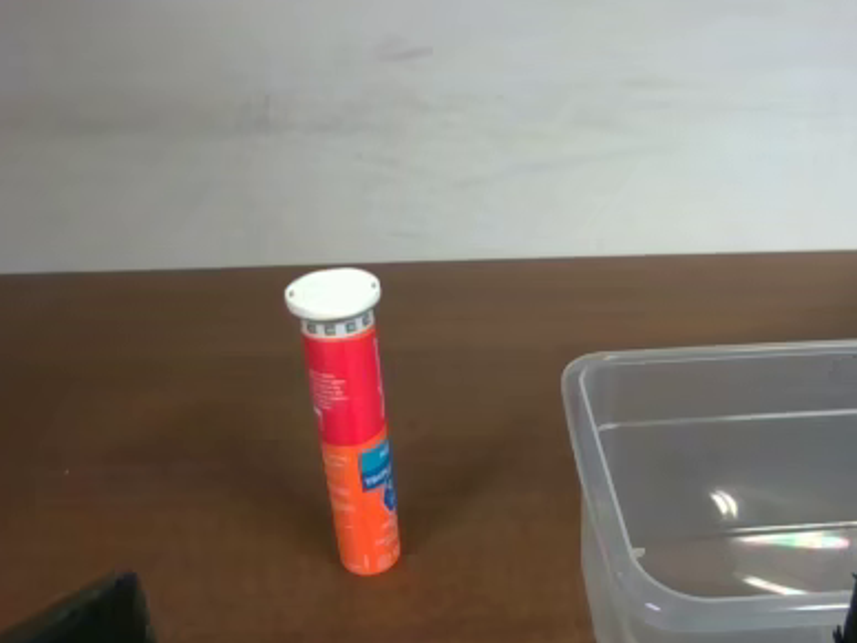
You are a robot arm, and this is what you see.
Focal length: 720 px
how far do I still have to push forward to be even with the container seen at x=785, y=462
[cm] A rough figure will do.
20 cm.

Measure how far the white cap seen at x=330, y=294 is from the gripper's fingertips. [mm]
187 mm.

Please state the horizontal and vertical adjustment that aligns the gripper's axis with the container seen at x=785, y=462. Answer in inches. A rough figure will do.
Right: 5 in, down: 5 in.

